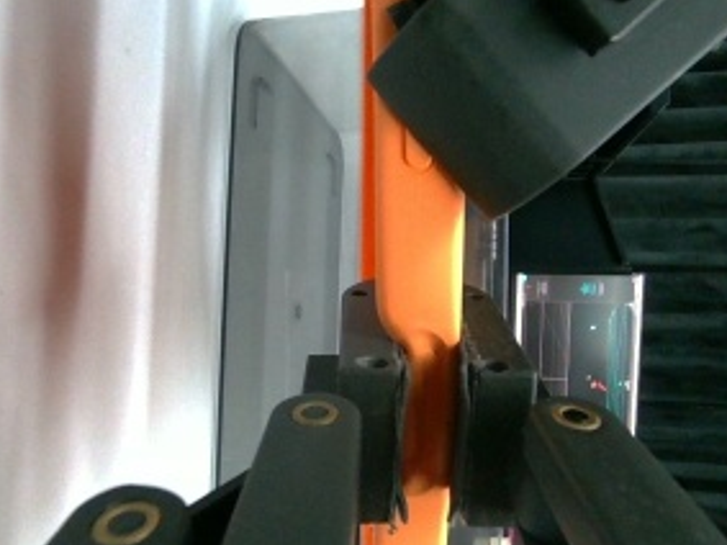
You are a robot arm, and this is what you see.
What's the z-distance of the surface at (x=75, y=415) from the camera? Report lengths in millimeters. Reply in plain English.
Its depth is about 128 mm.
Quick one: depth of the surface at (x=3, y=312)? Report lengths in millimeters. Reply in plain English.
109 mm, roughly.
Tell me the distance between the surface at (x=3, y=312) and the surface at (x=75, y=415). Report lengths in millimeters. Reply in plain English.
Best guess: 32 mm.
How far back is the surface at (x=96, y=178) relative to the surface at (x=11, y=448), as seen by the camera? Report lengths in millimeters. Reply in plain English.
24 mm, approximately.
